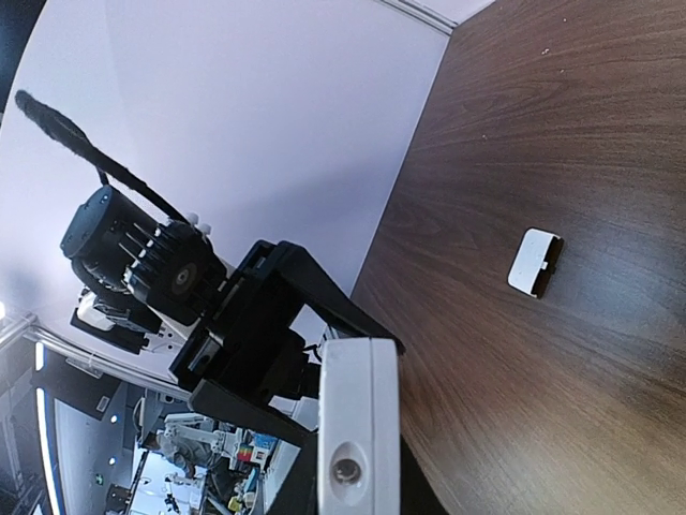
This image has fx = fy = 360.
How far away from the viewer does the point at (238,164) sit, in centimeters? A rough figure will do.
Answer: Roughly 70 centimeters.
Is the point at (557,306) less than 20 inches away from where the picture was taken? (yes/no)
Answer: yes
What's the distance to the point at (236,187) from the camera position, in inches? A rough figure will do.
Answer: Maybe 28 inches.
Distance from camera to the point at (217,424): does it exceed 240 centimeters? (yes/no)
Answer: no
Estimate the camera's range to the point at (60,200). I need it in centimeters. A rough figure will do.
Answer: 63 centimeters, roughly.
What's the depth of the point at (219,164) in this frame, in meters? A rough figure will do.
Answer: 0.69 meters from the camera.
